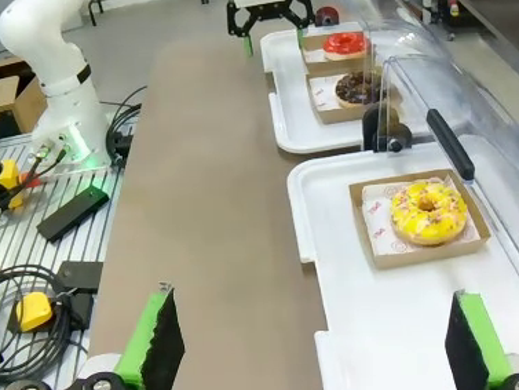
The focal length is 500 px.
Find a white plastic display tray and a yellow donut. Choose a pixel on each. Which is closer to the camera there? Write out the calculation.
White plastic display tray: pixel (387, 378), depth ≈ 44.8 cm
Yellow donut: pixel (430, 212), depth ≈ 57.7 cm
Comparison: 44.8 < 57.7
Answer: white plastic display tray
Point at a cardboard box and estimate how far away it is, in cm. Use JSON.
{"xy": [410, 254], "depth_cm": 54.9}
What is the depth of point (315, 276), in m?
0.571
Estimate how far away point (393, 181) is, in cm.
63.9
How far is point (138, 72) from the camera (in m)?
2.916
